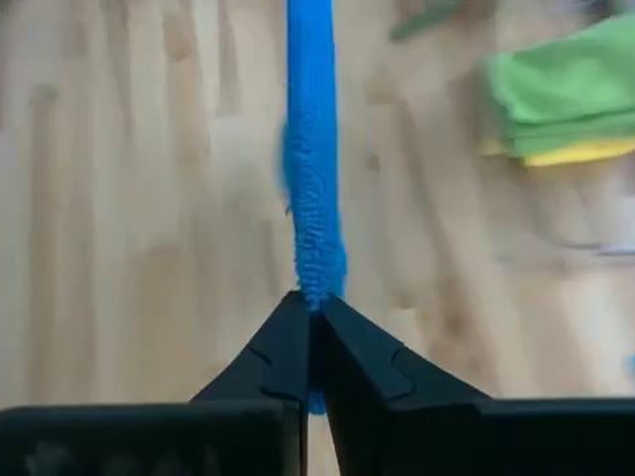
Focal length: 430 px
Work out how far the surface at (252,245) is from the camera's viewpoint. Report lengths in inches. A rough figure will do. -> 17 inches
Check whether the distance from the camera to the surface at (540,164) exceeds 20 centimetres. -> yes
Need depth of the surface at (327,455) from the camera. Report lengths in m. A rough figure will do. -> 0.38 metres
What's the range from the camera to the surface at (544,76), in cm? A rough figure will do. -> 40 centimetres
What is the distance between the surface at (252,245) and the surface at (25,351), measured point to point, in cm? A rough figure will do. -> 25 centimetres
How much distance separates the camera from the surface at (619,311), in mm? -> 411 millimetres
